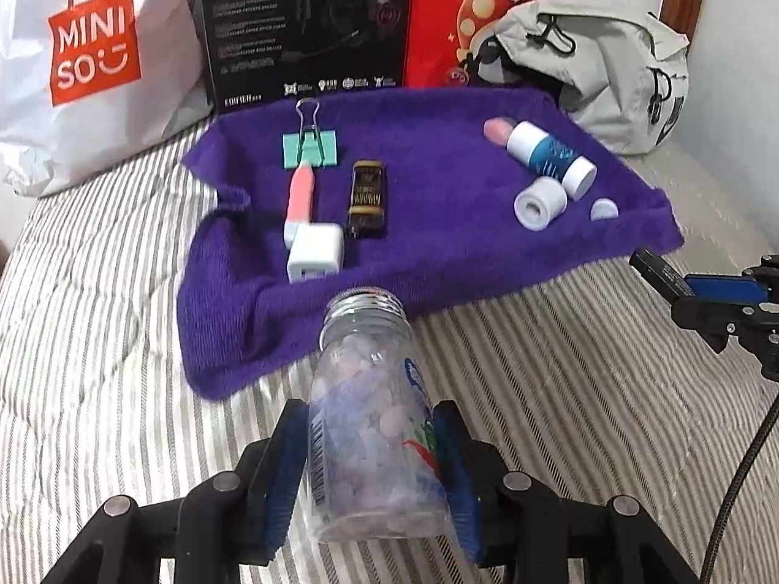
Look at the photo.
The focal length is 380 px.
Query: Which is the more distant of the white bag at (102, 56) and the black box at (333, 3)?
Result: The black box
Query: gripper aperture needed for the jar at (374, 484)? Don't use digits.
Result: Thirty-five millimetres
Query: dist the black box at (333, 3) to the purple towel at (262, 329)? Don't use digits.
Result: Three hundred thirty-two millimetres
